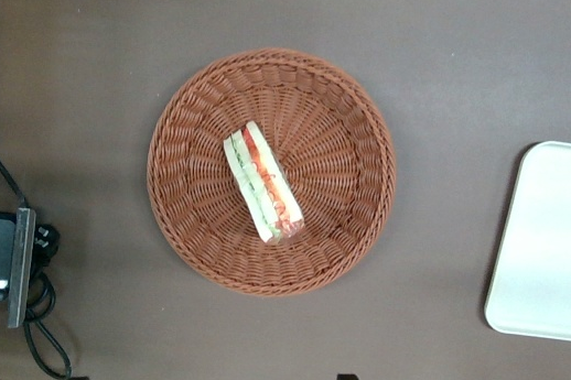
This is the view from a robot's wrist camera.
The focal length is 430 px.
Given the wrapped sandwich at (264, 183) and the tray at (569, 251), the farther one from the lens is the tray.
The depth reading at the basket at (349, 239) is 21 inches.
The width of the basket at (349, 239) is 12 inches.
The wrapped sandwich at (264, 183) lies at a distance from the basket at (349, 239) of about 6 inches.
